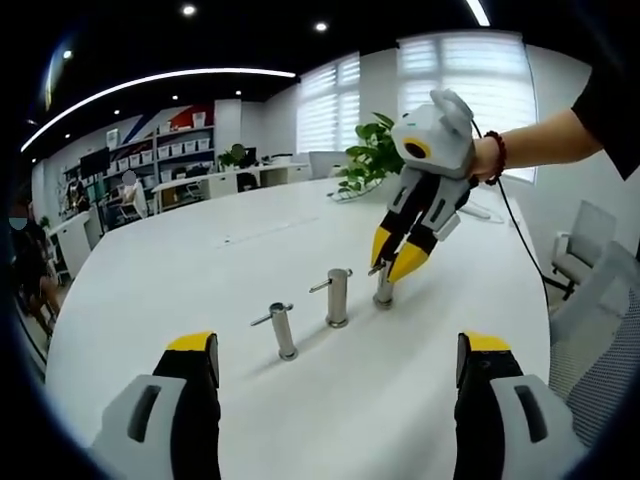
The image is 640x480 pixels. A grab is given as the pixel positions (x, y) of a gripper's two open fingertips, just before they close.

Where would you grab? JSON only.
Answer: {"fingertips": [[244, 347], [307, 323]]}

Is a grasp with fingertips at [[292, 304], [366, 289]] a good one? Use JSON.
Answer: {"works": true}

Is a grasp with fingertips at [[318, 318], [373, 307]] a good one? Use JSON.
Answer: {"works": false, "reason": "slips"}

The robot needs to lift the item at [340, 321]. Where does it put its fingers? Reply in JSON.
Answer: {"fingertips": [[311, 313], [350, 285]]}

